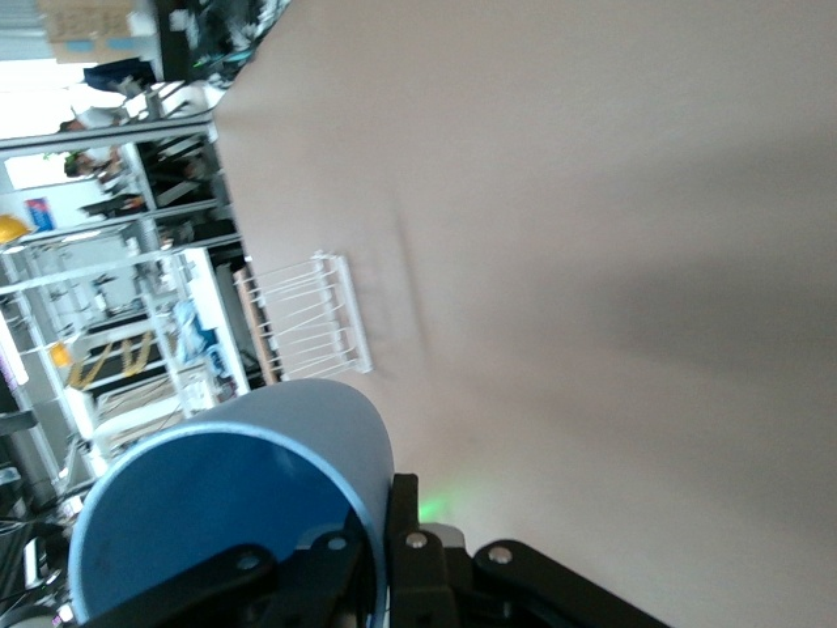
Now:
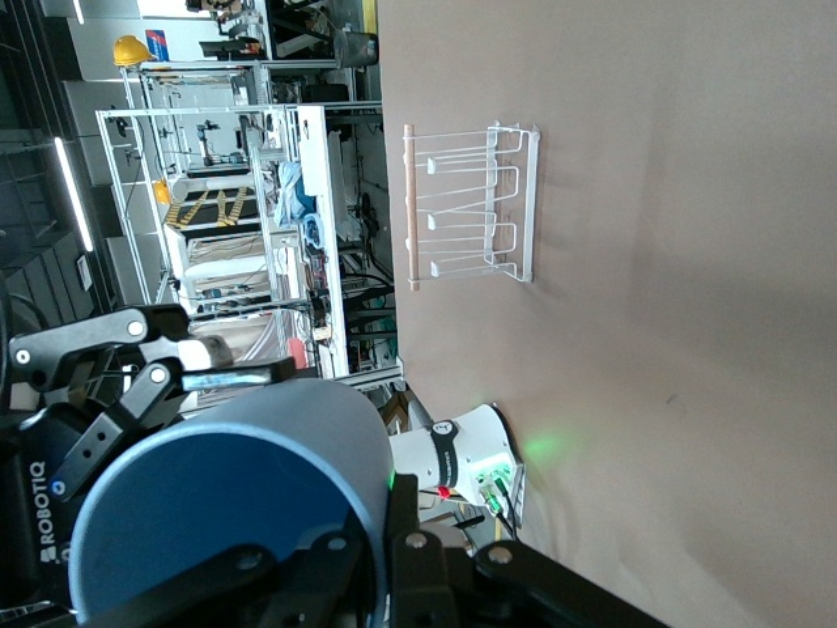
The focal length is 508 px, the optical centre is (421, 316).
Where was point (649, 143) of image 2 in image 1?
[402, 256]
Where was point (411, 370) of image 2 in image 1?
hidden
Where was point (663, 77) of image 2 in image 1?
[395, 213]
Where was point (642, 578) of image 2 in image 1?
hidden
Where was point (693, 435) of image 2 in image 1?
[489, 462]
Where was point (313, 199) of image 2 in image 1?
[212, 332]
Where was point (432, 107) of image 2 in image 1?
[278, 243]
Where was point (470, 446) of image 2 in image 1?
hidden
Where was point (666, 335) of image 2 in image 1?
[453, 391]
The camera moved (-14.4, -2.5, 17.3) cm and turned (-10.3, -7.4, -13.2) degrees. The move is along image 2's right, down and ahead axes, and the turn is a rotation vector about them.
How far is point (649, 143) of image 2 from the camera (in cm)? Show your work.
In image 1: (402, 256)
Lens distortion: small
With the camera's turn undone = (402, 256) rotated by (10.3, 7.4, 13.2) degrees = (494, 165)
Parallax in x = 494 − 649 = -155 px
Pixels from centre = 494 − 421 = 73 px
Depth = (focal length × move right − pixels from centre × move ahead) / parallax = (508 × (-14.4) − 73 × 17.3) / (-155) = (-7315.2 − 1262.9) / (-155) = -8578.1 / (-155) = 55.3 cm
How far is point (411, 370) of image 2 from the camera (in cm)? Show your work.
In image 1: hidden, so can't triangulate
Estimated depth ≈ 157.6 cm
